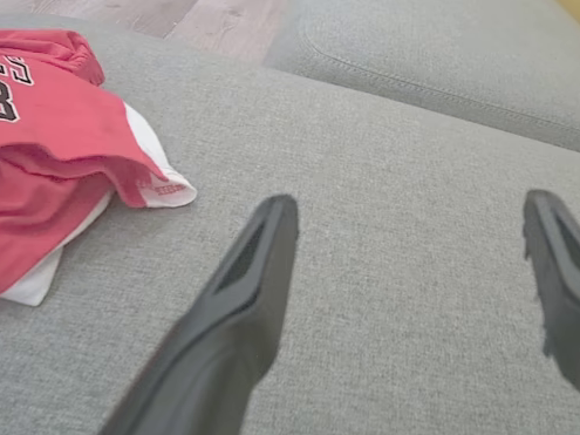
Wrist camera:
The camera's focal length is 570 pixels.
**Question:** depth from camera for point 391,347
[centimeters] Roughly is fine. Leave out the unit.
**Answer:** 25

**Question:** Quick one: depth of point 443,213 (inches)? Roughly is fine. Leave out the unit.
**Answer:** 13

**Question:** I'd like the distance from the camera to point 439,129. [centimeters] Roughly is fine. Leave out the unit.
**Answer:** 45

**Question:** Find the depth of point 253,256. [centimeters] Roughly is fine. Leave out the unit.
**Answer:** 9

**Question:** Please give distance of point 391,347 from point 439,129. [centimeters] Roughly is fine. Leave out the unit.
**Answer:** 24

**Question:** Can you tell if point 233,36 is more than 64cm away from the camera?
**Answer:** Yes.

